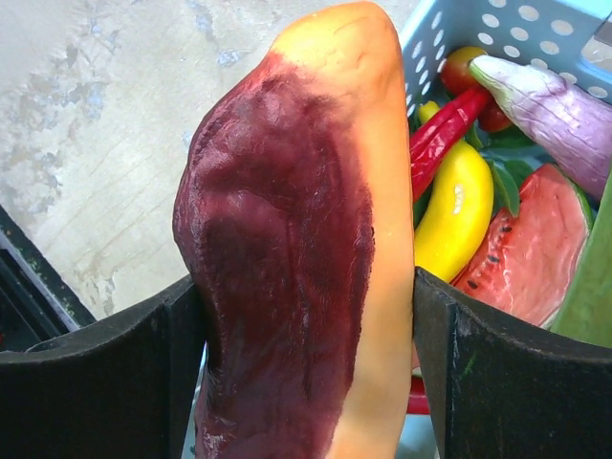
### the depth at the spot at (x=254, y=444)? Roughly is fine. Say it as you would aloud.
One hundred seventeen millimetres

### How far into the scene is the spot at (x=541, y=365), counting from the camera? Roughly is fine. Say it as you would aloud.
Sixty-two millimetres

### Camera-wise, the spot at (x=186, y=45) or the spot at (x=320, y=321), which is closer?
The spot at (x=320, y=321)

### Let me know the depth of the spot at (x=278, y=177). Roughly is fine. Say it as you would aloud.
One hundred ten millimetres

